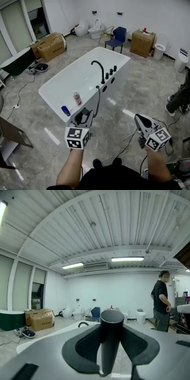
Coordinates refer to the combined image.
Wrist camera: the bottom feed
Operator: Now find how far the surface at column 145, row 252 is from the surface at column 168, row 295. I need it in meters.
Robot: 2.873 meters
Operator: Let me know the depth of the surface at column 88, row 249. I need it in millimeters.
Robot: 2319 millimeters
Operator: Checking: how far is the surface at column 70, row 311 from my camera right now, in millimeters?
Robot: 3682 millimeters
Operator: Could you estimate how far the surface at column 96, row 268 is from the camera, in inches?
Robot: 129.5 inches
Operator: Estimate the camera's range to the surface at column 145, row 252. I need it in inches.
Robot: 60.3 inches
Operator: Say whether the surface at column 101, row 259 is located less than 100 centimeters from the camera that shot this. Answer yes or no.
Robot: no
